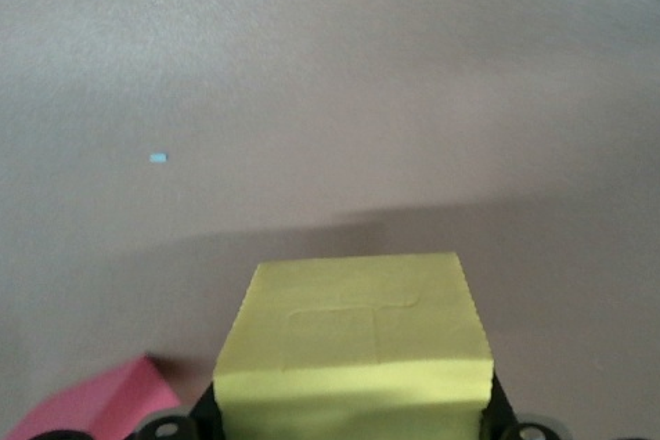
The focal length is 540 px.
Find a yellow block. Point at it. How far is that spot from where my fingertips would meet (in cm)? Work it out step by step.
Where the fingertips would meet: at (360, 395), depth ≈ 16.4 cm
Yellow block: at (354, 367), depth ≈ 13.2 cm
Ahead = object depth − fingertip depth = 13.2 − 16.4 = -3.2 cm
Right of the fingertips ≈ 0.1 cm
Down from the fingertips ≈ -1.9 cm
Distance = √(ahead² + right² + down²) = √((-3.2)² + 0.1² + (-1.9)²) = 3.7 cm
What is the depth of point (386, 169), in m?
0.22
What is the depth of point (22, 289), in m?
0.23
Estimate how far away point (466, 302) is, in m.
0.16
